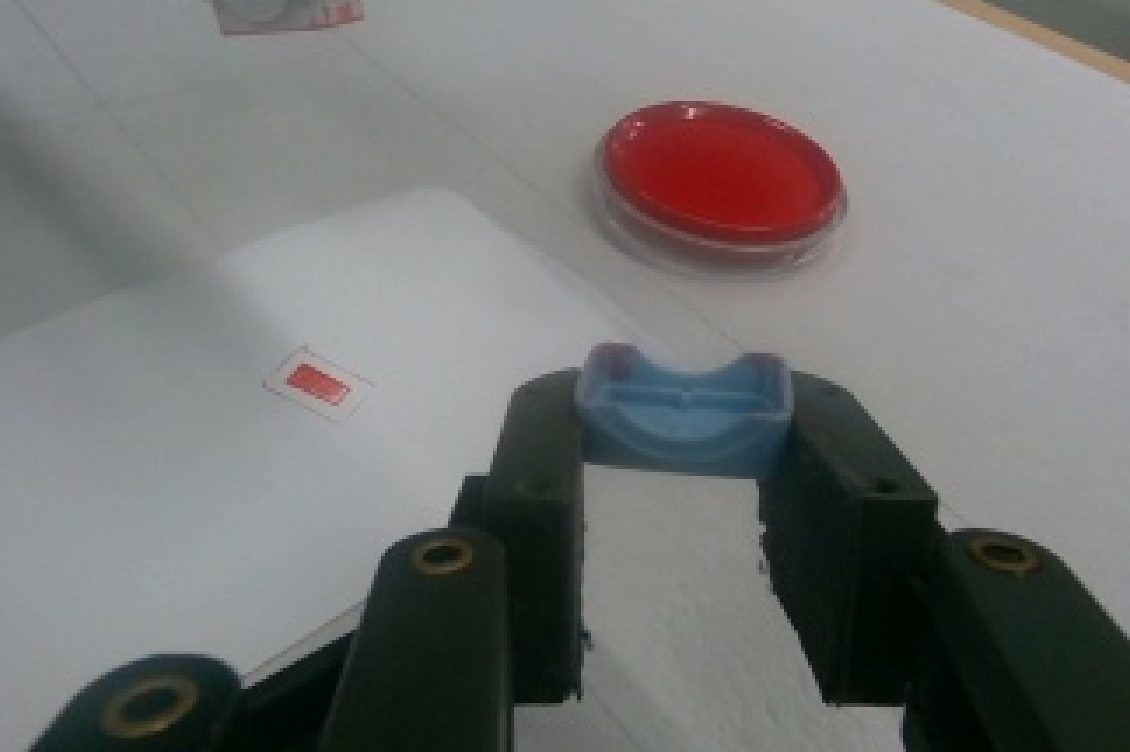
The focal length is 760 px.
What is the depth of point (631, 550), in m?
0.157
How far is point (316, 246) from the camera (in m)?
0.209
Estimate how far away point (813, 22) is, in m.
0.366
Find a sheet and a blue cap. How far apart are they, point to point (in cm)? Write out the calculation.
Sheet: pixel (131, 498), depth: about 15.1 cm
Blue cap: pixel (680, 410), depth: about 8.0 cm
Offset across the image: about 10.4 cm
Depth offset = 15.1 - 8.0 = 7.1 cm
Straight-line distance = sqrt(offset across the image^2 + depth offset^2) = sqrt(10.4^2 + 7.1^2) = 12.6 cm
